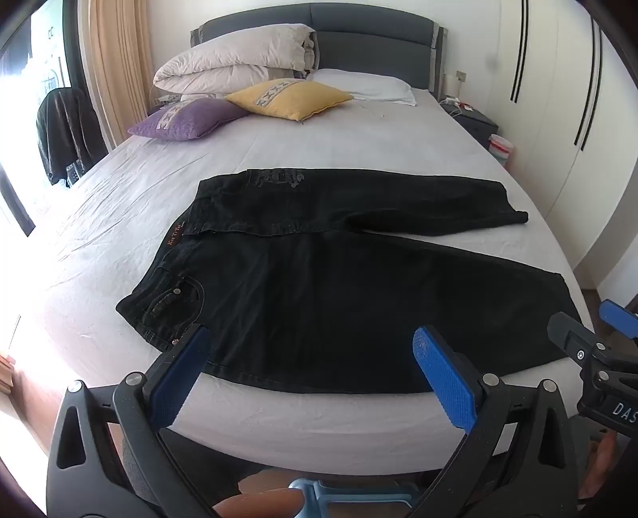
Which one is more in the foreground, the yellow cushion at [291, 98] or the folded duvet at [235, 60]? yellow cushion
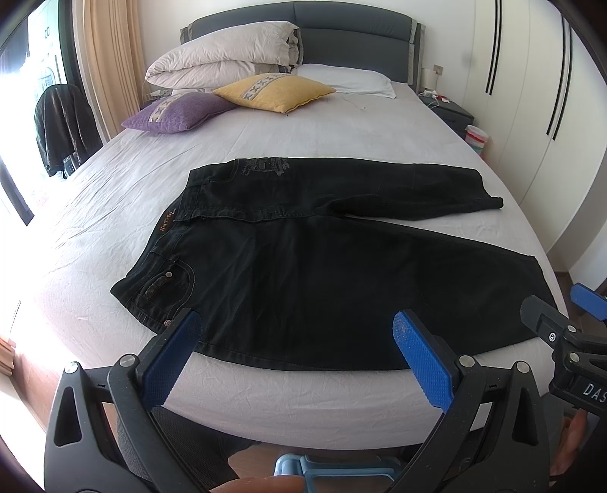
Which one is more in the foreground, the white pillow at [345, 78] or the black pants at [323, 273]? black pants
